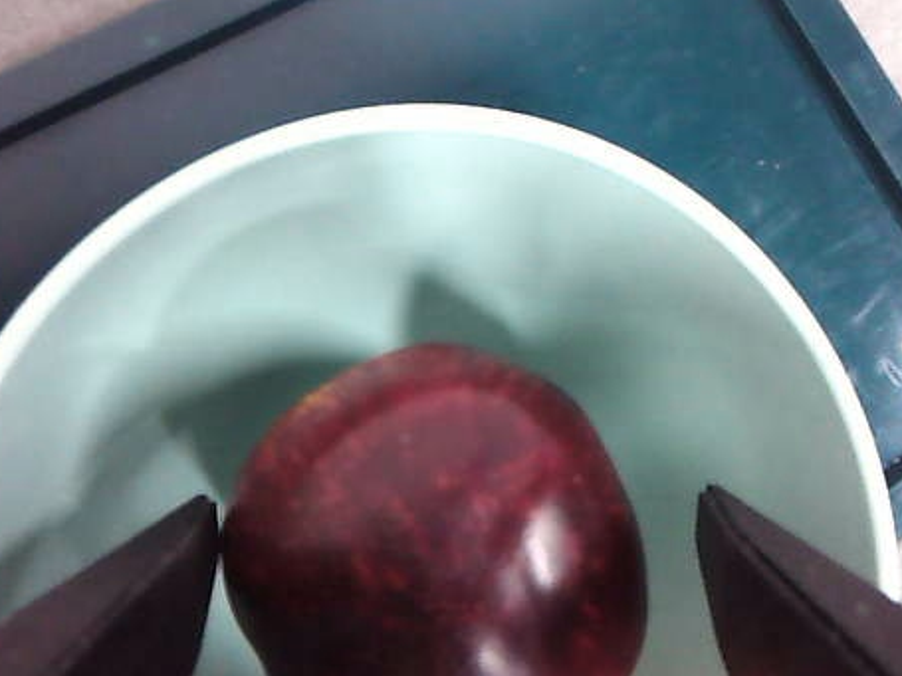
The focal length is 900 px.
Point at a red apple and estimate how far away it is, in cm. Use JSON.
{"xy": [435, 558], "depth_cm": 10.5}
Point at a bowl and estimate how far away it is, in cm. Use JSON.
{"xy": [341, 238], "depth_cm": 14.2}
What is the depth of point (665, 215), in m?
0.126
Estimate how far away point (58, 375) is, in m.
0.112
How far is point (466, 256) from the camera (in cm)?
15.2
